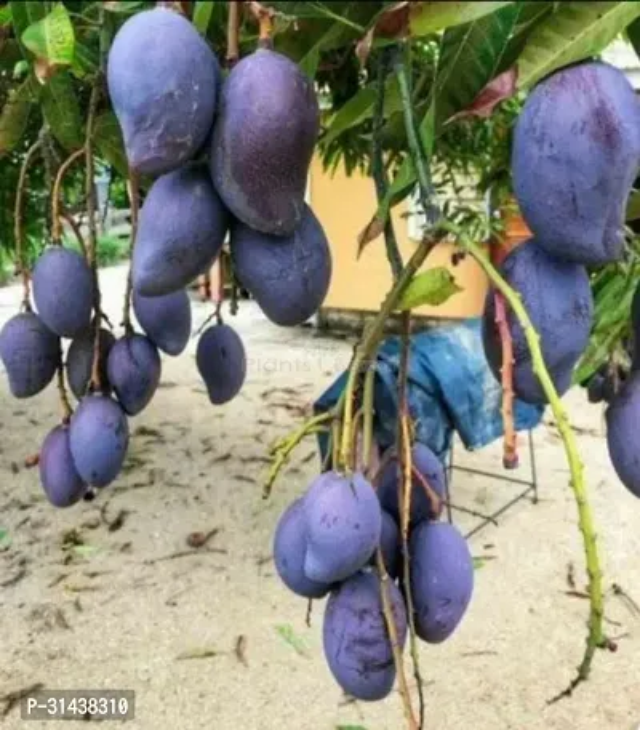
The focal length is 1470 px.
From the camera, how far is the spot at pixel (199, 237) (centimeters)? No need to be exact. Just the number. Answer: 122
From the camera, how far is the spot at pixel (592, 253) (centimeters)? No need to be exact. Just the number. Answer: 116
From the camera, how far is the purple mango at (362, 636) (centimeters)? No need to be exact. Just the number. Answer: 131
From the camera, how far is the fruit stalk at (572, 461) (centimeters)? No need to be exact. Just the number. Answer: 105
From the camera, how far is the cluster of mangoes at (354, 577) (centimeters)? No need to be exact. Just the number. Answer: 132
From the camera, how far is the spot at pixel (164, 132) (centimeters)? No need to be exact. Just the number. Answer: 114
